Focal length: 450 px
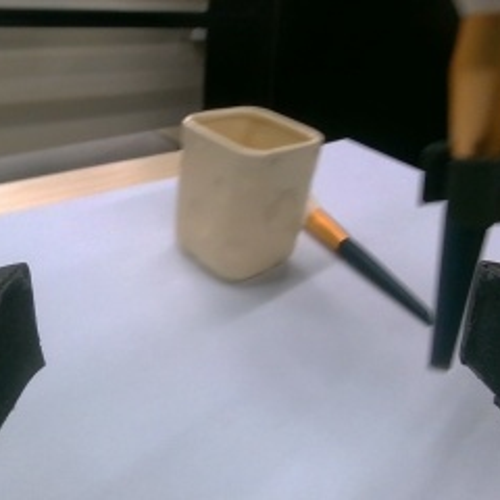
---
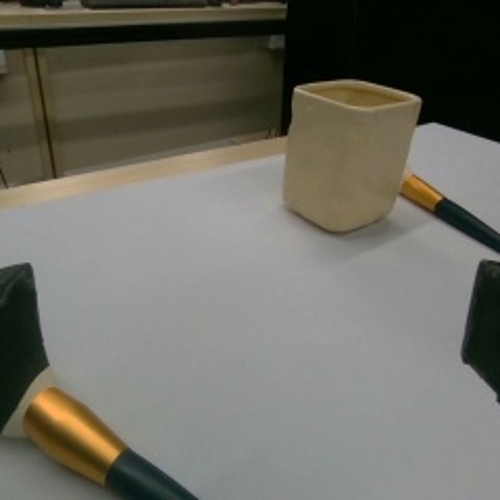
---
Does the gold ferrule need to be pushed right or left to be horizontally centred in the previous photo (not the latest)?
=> Left.
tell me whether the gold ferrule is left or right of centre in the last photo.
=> Left.
